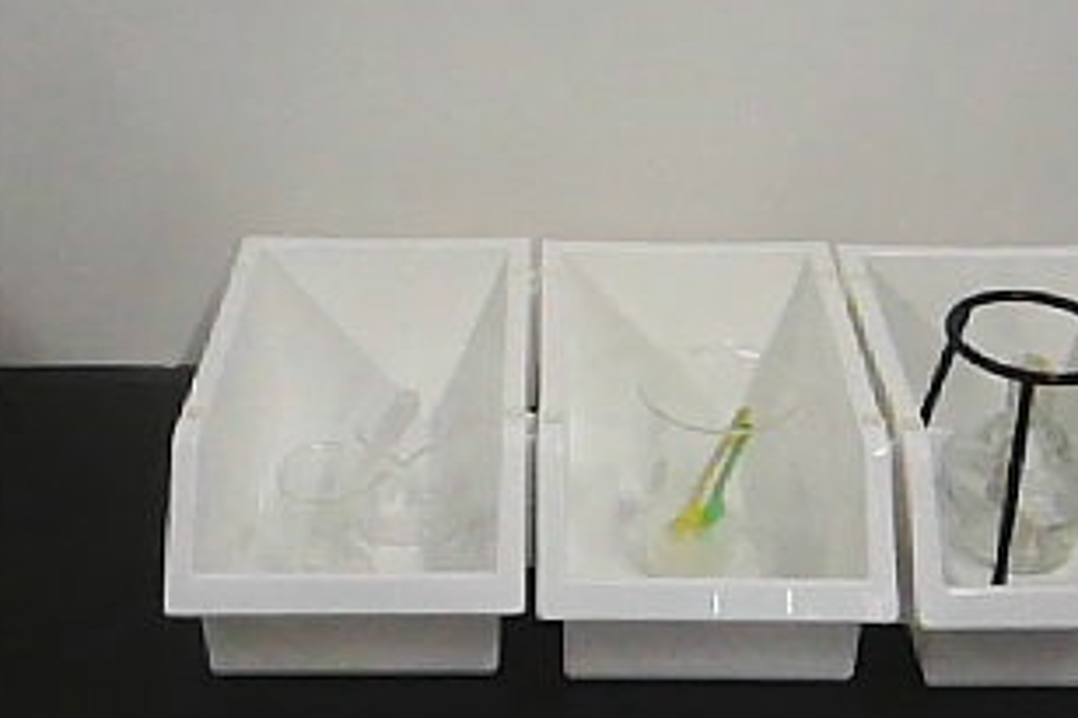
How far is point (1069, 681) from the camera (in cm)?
76.7
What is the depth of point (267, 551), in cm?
85.8
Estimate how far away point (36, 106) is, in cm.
94.7
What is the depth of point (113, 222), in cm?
97.4
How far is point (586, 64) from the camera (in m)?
0.942
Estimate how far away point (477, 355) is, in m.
0.937
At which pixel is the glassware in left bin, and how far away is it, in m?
(355, 495), 0.879 m
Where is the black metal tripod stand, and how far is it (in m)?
(957, 313), 0.910 m
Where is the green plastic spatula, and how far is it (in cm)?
(715, 513), 84.7 cm
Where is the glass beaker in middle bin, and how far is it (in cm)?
(708, 492), 83.4 cm
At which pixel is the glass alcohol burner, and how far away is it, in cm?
(978, 404), 93.9 cm
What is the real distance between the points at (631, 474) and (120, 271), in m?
0.318
